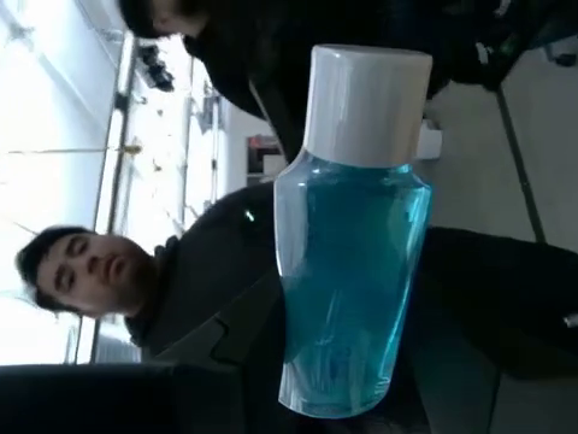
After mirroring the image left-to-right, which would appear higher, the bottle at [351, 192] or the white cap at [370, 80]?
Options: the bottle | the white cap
the white cap
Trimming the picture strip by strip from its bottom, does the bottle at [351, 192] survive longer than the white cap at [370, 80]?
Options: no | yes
no
